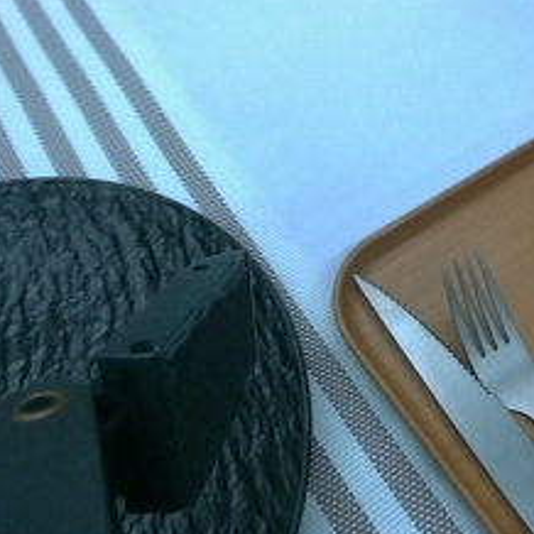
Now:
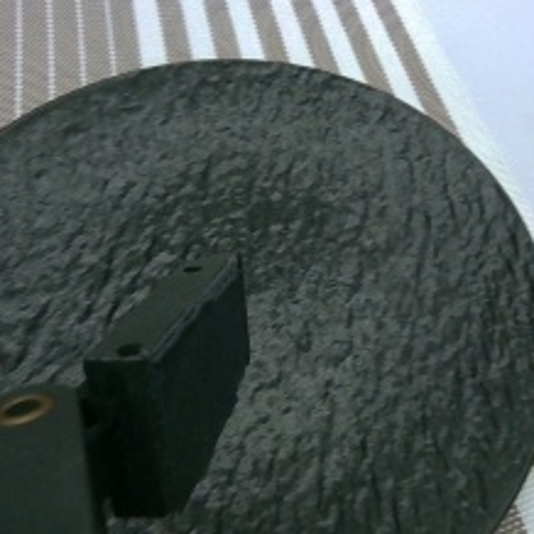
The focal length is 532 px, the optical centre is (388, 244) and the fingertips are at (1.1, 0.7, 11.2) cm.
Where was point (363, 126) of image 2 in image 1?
[94, 223]
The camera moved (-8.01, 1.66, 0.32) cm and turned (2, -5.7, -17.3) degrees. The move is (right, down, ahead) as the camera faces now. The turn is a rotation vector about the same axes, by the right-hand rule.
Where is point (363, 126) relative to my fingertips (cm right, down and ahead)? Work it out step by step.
Same point in image 1: (94, 223)
Lens distortion: small
Without the rotation = (94, 223) rotated by (-2, 5.7, 17.3) degrees = (175, 167)
Disparity in x = 175 - 363 = -188 px
Pixels from centre = 175 - 388 = -213 px
Depth = (focal length · move right - pixels from centre · move ahead) / disparity = (532 · (-8.01) - (-213) · 0.32) / (-188) = (-4261.32 - (-68.16)) / (-188) = -4193.16 / (-188) = 22.3 cm
Right of the camera = (x - centre x) · depth / focal length = (363 - 388) · 22.3 / 532 = -1.0 cm
Down from the camera = (y - centre y) · depth / focal length = (126 - 244) · 22.3 / 532 = -4.9 cm
Offset = (right, down, depth) - fingertips = (-1.0, -4.9, 22.3) - (1.1, 0.7, 11.2) = (-2.1, -5.6, 11.1) cm
Between the fingers? no
